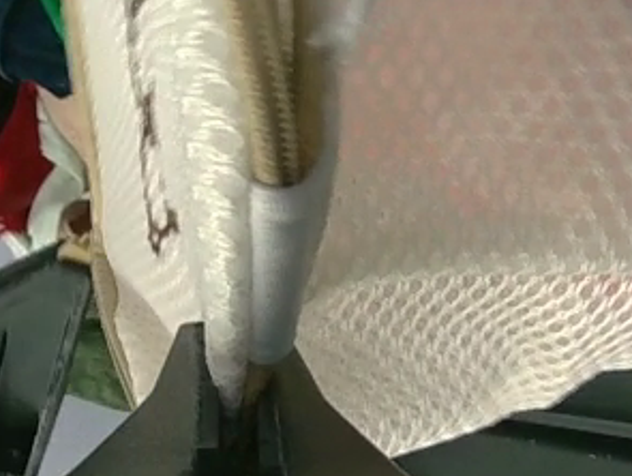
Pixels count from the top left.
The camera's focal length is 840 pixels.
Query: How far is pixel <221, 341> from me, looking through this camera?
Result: About 11.1 centimeters
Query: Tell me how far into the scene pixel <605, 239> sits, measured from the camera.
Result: About 14.1 centimeters
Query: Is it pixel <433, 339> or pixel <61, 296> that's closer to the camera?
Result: Pixel <433, 339>
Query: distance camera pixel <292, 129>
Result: About 9.8 centimeters
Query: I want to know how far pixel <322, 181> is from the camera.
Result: About 10.1 centimeters
